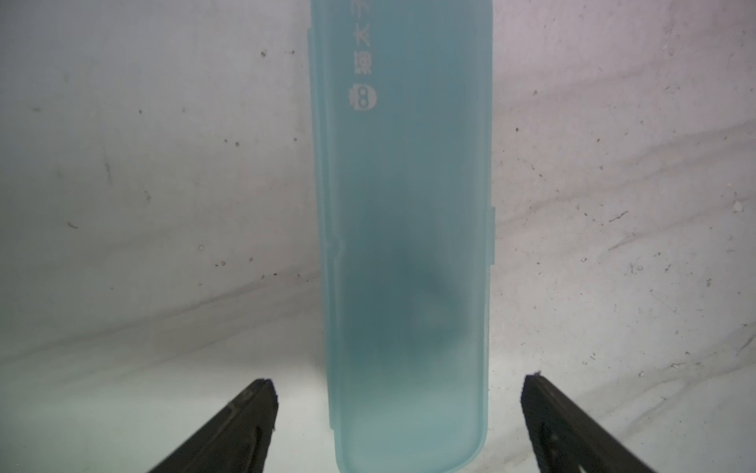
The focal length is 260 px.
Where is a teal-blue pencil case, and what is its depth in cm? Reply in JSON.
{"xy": [404, 245], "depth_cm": 12.5}
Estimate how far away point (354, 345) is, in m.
0.127
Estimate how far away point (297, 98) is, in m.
0.109
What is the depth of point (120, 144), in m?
0.100
